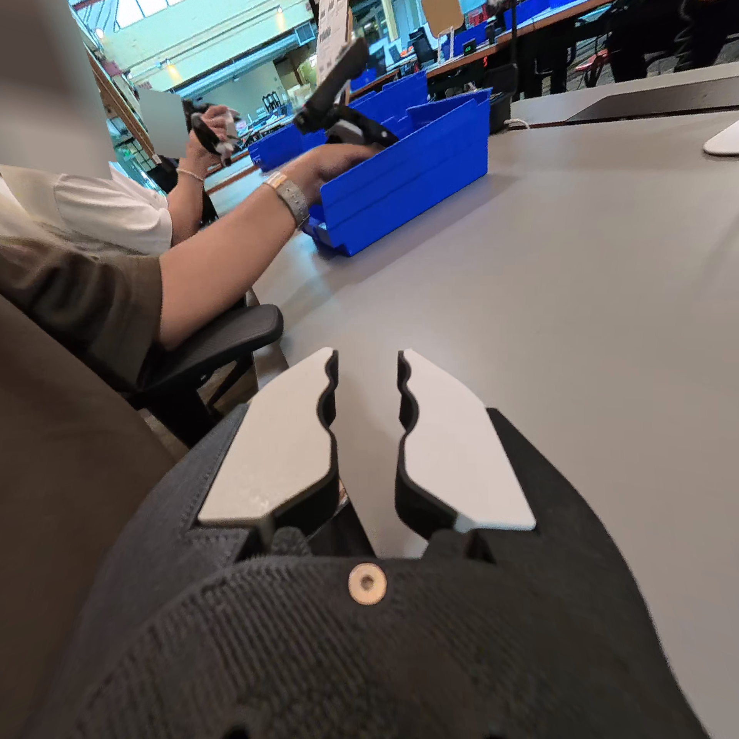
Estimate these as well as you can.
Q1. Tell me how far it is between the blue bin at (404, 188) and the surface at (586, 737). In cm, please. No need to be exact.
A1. It comes to 50 cm.

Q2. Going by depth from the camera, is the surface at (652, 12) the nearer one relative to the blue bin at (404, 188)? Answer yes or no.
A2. No.

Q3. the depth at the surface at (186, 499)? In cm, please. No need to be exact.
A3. Maybe 7 cm.

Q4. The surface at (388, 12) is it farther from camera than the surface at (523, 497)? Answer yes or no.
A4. Yes.

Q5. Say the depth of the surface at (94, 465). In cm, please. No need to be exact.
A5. 23 cm or so.

